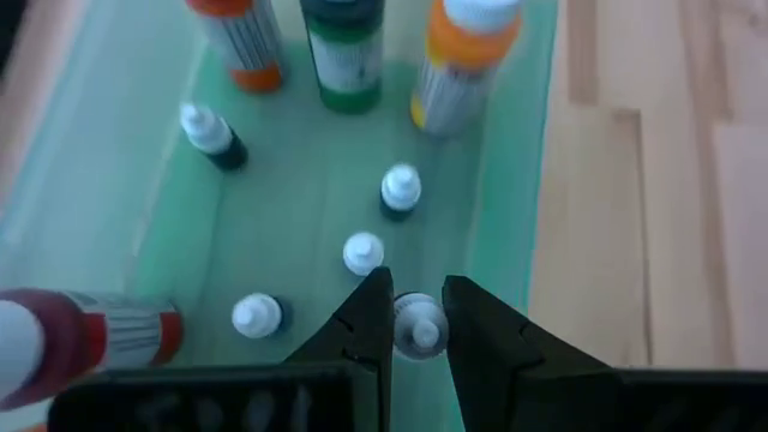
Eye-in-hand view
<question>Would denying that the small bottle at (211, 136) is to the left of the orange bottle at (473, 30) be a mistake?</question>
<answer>yes</answer>
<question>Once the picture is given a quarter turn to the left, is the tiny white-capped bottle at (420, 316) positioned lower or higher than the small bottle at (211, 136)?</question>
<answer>higher</answer>
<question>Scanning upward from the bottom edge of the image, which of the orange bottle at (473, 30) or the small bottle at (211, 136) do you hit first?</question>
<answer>the small bottle</answer>
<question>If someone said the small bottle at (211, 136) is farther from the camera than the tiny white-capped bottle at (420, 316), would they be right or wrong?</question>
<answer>right</answer>
